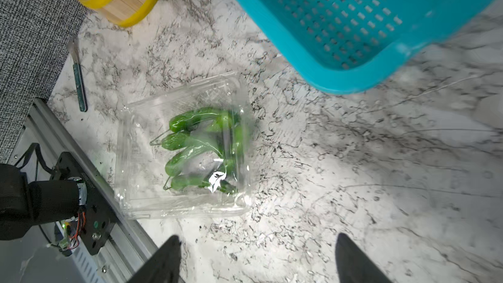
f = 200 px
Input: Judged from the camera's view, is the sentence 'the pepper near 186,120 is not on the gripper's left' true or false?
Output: False.
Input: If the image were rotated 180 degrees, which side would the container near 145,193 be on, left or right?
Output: Right.
